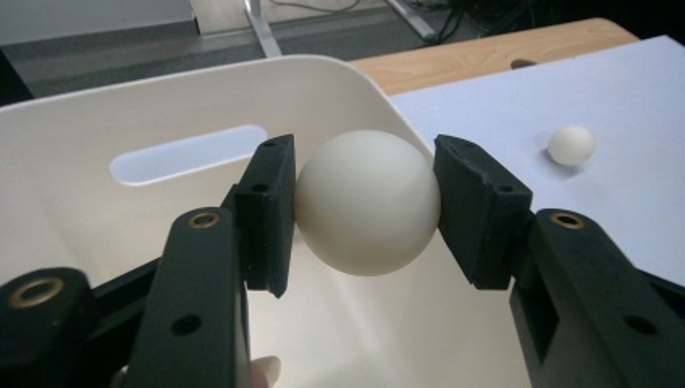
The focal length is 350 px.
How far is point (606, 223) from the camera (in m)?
0.318
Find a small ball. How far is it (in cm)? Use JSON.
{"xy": [571, 144], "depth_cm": 33.3}
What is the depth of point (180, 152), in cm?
31.4
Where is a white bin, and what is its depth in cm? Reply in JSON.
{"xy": [99, 201], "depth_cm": 18.6}
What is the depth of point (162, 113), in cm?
16.7
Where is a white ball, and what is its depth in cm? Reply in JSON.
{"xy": [367, 201], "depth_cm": 10.0}
